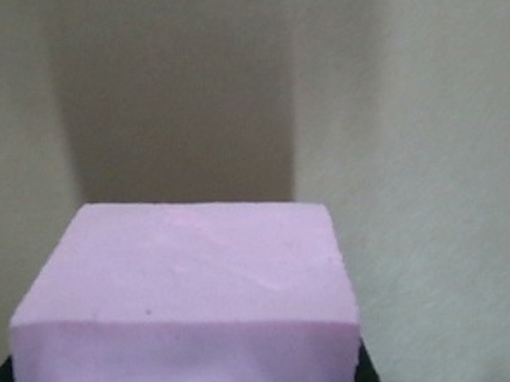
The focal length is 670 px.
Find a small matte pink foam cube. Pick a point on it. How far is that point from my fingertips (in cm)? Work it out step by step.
Where the fingertips would meet: pixel (197, 366), depth: about 16.4 cm
Small matte pink foam cube: pixel (186, 334), depth: about 11.8 cm
Ahead = object depth - fingertip depth = 11.8 - 16.4 = -4.6 cm
Right of the fingertips: about 0.1 cm
Down from the fingertips: about -2.3 cm
Total distance = sqrt(ahead^2 + right^2 + down^2) = sqrt((-4.6)^2 + 0.1^2 + (-2.3)^2) = 5.1 cm
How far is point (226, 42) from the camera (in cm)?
20.6
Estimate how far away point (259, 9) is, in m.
0.203
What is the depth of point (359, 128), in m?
0.209
